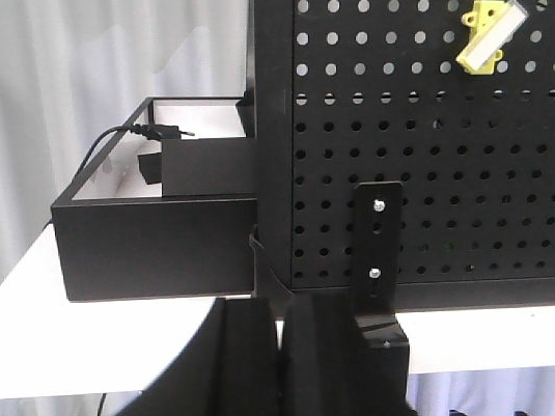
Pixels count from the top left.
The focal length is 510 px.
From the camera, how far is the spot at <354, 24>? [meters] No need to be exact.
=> I'd estimate 0.27 meters.
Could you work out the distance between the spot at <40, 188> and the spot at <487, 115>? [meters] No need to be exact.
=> Best guess: 0.99 meters.
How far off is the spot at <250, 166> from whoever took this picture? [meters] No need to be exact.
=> Looks like 0.35 meters.
